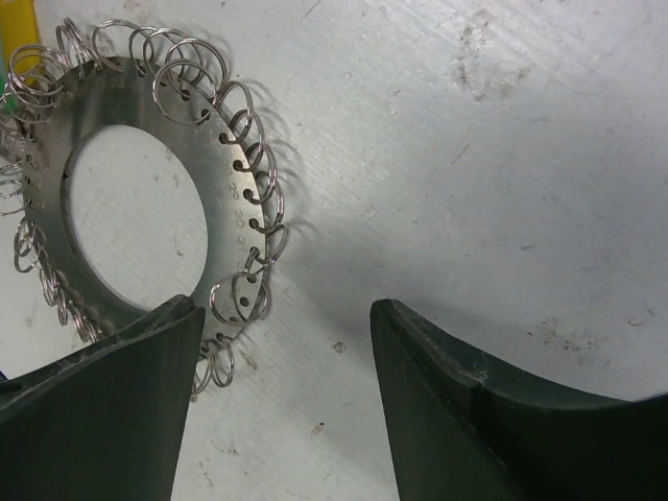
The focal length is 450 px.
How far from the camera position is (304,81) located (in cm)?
15.7

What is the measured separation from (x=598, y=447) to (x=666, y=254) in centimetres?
11.2

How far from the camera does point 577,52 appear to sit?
12.9 cm

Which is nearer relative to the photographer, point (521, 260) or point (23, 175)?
point (521, 260)

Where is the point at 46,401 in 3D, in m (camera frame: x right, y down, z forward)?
(-0.041, 0.022, 0.061)

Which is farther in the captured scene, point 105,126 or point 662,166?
point 105,126

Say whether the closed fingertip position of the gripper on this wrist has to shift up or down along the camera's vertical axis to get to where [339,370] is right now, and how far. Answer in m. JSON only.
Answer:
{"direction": "down", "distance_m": 0.030}

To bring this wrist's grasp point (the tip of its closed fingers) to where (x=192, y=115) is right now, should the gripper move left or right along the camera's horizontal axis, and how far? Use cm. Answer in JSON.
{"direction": "left", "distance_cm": 3.9}

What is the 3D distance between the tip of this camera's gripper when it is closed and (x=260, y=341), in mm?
52

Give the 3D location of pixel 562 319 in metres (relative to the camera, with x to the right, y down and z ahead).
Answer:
(0.071, 0.022, 0.149)

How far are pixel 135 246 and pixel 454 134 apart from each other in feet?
0.49

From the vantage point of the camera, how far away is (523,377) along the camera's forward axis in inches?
3.30

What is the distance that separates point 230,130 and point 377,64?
0.196ft

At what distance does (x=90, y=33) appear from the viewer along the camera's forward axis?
0.18 meters

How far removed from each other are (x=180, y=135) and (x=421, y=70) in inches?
3.79

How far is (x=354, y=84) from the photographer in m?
0.15

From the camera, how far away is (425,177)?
5.97 inches

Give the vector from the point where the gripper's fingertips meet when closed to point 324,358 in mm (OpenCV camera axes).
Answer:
(12, 26, 36)

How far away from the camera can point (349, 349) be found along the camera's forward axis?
17.9cm

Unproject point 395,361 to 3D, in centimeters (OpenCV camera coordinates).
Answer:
(1.5, 2.8, 11.6)

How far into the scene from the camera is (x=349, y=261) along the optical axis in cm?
16.9

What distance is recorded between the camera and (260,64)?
161mm

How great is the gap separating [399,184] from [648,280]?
0.08 meters

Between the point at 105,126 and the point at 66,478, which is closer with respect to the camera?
the point at 66,478

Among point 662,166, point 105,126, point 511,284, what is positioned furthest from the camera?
point 105,126

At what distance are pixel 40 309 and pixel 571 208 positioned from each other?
264 millimetres

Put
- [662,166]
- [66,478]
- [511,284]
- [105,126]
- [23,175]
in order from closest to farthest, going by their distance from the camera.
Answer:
1. [66,478]
2. [662,166]
3. [511,284]
4. [105,126]
5. [23,175]
